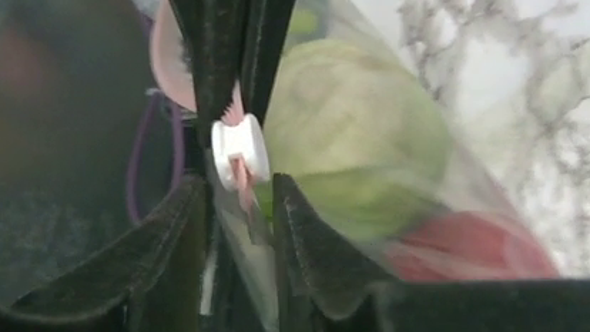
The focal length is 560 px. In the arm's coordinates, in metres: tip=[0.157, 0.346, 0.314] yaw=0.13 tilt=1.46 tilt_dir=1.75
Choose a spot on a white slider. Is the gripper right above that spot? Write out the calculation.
White slider: pixel (238, 140)
Spot straight below the gripper: (237, 185)
Offset right in the picture ≈ 0.007 m
Offset up in the picture ≈ 0.004 m
Picture right, in the arm's axes = (cos(yaw), sin(yaw)) = (cos(0.13), sin(0.13)) = (0.992, 0.130)
Picture up, in the arm's axes = (-sin(yaw), cos(yaw)) = (-0.130, 0.992)
Move = offset right * picture right + offset up * picture up = 0.007 * (0.992, 0.130) + 0.004 * (-0.130, 0.992) = (0.006, 0.005) m
Target = tip + move = (0.157, 0.346) + (0.006, 0.005) = (0.163, 0.351) m
Distance to move = sqrt(0.006^2 + 0.005^2) = 0.008 m
Lined up (within 0.02 m)? 0.008 < 0.02, so yes
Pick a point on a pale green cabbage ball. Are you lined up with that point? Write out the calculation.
Pale green cabbage ball: pixel (352, 128)
Spot straight below the gripper: (237, 185)
Offset right in the picture ≈ 0.018 m
Offset up in the picture ≈ 0.053 m
Picture right, in the arm's axes = (cos(yaw), sin(yaw)) = (cos(0.13), sin(0.13)) = (0.992, 0.130)
Picture up, in the arm's axes = (-sin(yaw), cos(yaw)) = (-0.130, 0.992)
Move = offset right * picture right + offset up * picture up = 0.018 * (0.992, 0.130) + 0.053 * (-0.130, 0.992) = (0.011, 0.055) m
Target = tip + move = (0.157, 0.346) + (0.011, 0.055) = (0.168, 0.401) m
Distance to move = sqrt(0.011^2 + 0.055^2) = 0.056 m
Lined up (within 0.02 m)? 0.056 >= 0.02, so no
